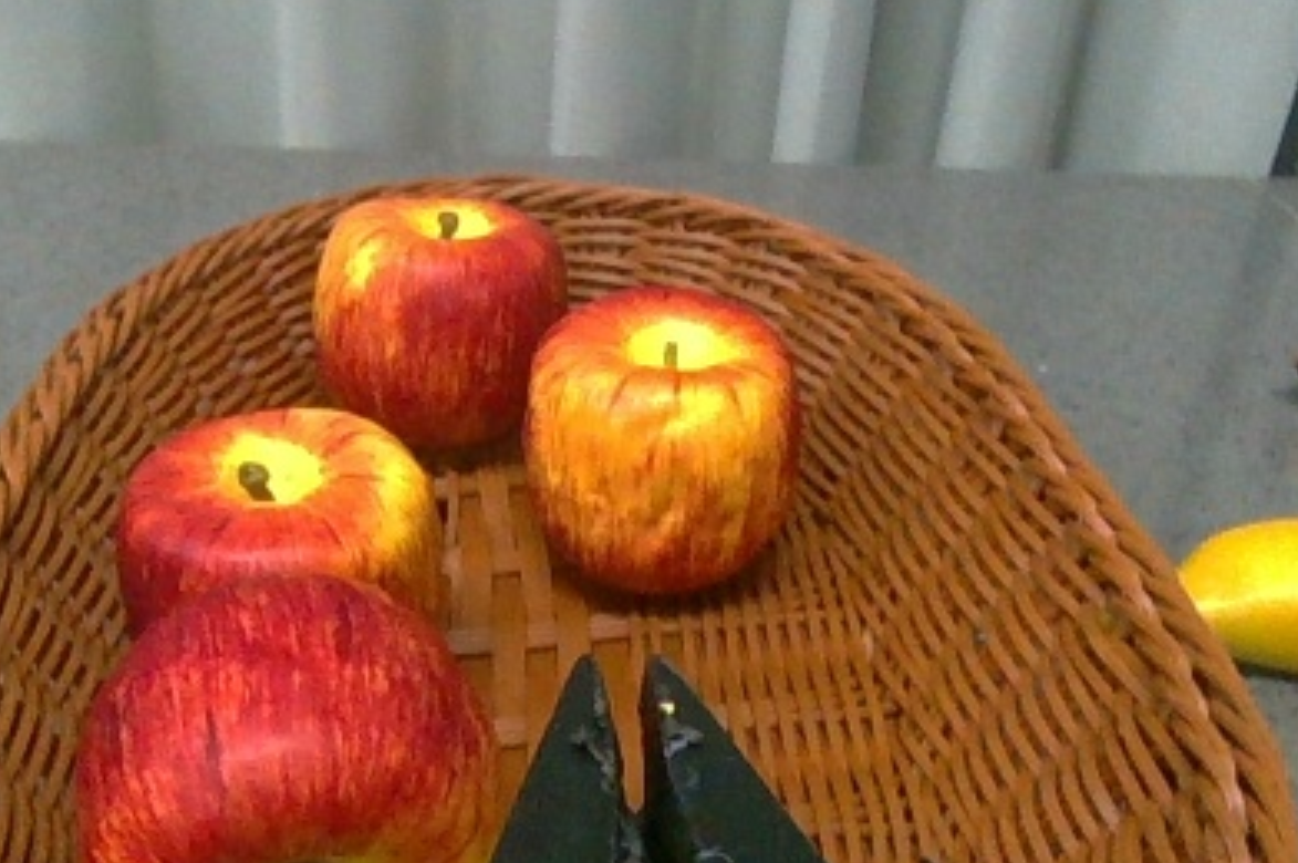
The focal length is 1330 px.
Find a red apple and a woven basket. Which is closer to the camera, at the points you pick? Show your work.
Red apple: at (443, 287), depth ≈ 34.1 cm
Woven basket: at (964, 668), depth ≈ 28.2 cm
Compare the depths: 28.2 < 34.1
Answer: woven basket
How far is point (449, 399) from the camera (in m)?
0.351
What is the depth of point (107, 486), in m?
0.316
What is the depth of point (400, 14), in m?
0.645
